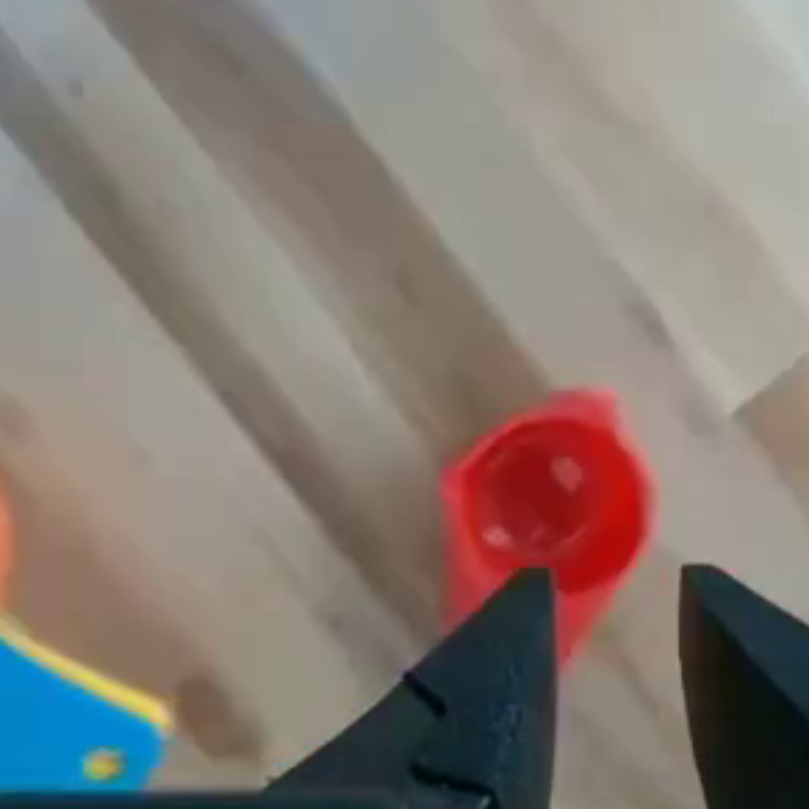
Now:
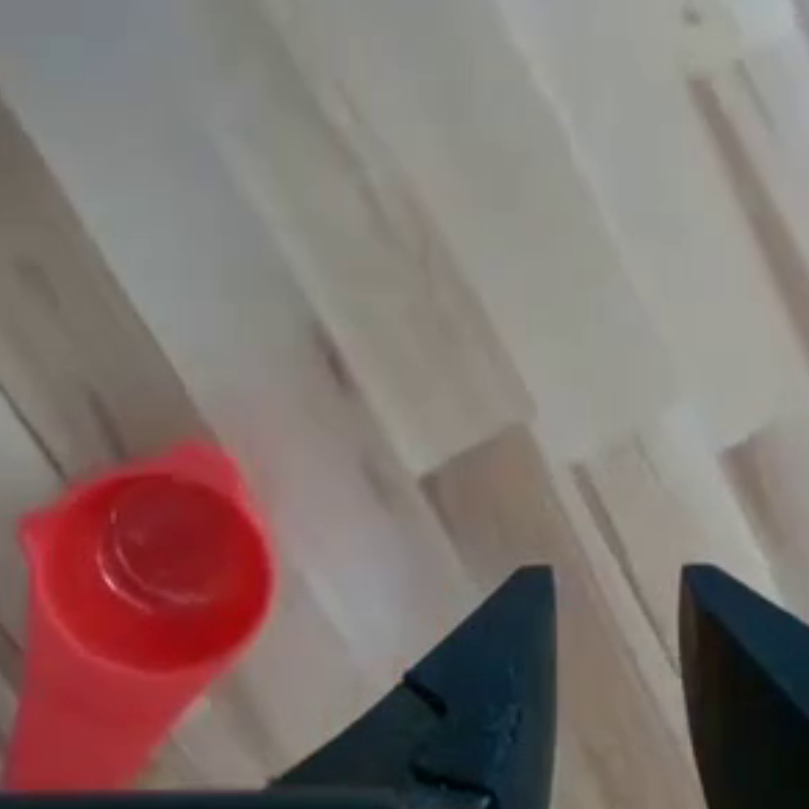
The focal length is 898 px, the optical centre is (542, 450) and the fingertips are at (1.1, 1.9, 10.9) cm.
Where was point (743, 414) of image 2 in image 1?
out of view
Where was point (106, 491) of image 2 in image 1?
[507, 440]
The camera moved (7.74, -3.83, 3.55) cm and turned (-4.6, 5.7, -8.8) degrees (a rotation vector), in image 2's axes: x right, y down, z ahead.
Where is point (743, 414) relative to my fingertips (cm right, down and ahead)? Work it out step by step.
Same point in image 1: out of view, so can't triangulate
Estimated depth: about 30.3 cm
Right of the camera = (x - centre x) * depth / focal length = (743 - 542) * 30.3 / 898 = 6.8 cm
Down from the camera = (y - centre y) * depth / focal length = (414 - 450) * 30.3 / 898 = -1.2 cm
Offset = (right, down, depth) - fingertips = (6.8, -1.2, 30.3) - (1.1, 1.9, 10.9) = (5.7, -3.1, 19.4) cm
Between the fingers? no
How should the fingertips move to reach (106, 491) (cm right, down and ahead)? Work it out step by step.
Same point in image 1: (507, 440)
Lens distortion: small
With the camera's turn undone = (507, 440) rotated by (4.6, -5.7, 8.8) degrees = (424, 355)
Disparity in x = 424 - 106 = 318 px
Pixels from centre = 424 - 542 = -118 px
Depth = (focal length * move right - pixels from centre * move ahead) / disparity = (898 * 7.74 - (-118) * 3.55) / 318 = (6950.52 - (-418.9)) / 318 = 7369.42 / 318 = 23.2 cm
Right of the camera = (x - centre x) * depth / focal length = (106 - 542) * 23.2 / 898 = -11.3 cm
Down from the camera = (y - centre y) * depth / focal length = (491 - 450) * 23.2 / 898 = 1.1 cm
Offset = (right, down, depth) - fingertips = (-11.3, 1.1, 23.2) - (1.1, 1.9, 10.9) = (-12.4, -0.8, 12.3) cm
Between the fingers? no
